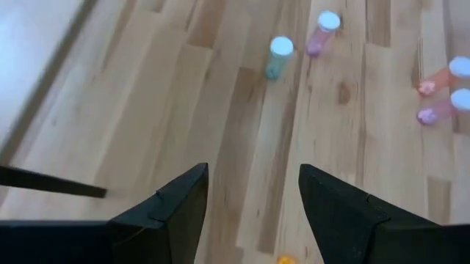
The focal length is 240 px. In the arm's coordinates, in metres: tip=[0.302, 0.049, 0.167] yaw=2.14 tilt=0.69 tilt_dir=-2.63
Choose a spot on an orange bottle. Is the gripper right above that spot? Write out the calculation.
Orange bottle: pixel (456, 72)
Spot straight below the gripper: (238, 202)
Error right in the image: about 0.265 m
Error up in the image: about 0.149 m
Image right, in the arm's axes = (cos(yaw), sin(yaw)) = (cos(2.14), sin(2.14)) = (-0.539, 0.842)
Image up, in the arm's axes = (-sin(yaw), cos(yaw)) = (-0.842, -0.539)
Move = error right * image right + error up * image up = 0.265 * (-0.539, 0.842) + 0.149 * (-0.842, -0.539) = (-0.268, 0.143) m
Goal = tip + move = (0.302, 0.049) + (-0.268, 0.143) = (0.034, 0.192) m
Distance to move = sqrt((-0.268)^2 + 0.143^2) = 0.304 m
Lined up (within 0.02 m)? 0.304 >= 0.02, so no
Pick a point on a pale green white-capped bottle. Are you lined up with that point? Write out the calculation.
Pale green white-capped bottle: pixel (281, 47)
Spot straight below the gripper: (238, 202)
Error right in the image: about 0.048 m
Error up in the image: about 0.169 m
Image right, in the arm's axes = (cos(yaw), sin(yaw)) = (cos(2.14), sin(2.14)) = (-0.539, 0.842)
Image up, in the arm's axes = (-sin(yaw), cos(yaw)) = (-0.842, -0.539)
Move = error right * image right + error up * image up = 0.048 * (-0.539, 0.842) + 0.169 * (-0.842, -0.539) = (-0.168, -0.051) m
Goal = tip + move = (0.302, 0.049) + (-0.168, -0.051) = (0.134, -0.002) m
Distance to move = sqrt((-0.168)^2 + (-0.051)^2) = 0.176 m
Lined up (within 0.02 m)? 0.176 >= 0.02, so no
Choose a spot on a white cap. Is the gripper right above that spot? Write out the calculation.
White cap: pixel (328, 18)
Spot straight below the gripper: (238, 202)
Error right in the image: about 0.109 m
Error up in the image: about 0.213 m
Image right, in the arm's axes = (cos(yaw), sin(yaw)) = (cos(2.14), sin(2.14)) = (-0.539, 0.842)
Image up, in the arm's axes = (-sin(yaw), cos(yaw)) = (-0.842, -0.539)
Move = error right * image right + error up * image up = 0.109 * (-0.539, 0.842) + 0.213 * (-0.842, -0.539) = (-0.238, -0.023) m
Goal = tip + move = (0.302, 0.049) + (-0.238, -0.023) = (0.064, 0.026) m
Distance to move = sqrt((-0.238)^2 + (-0.023)^2) = 0.239 m
Lined up (within 0.02 m)? 0.239 >= 0.02, so no
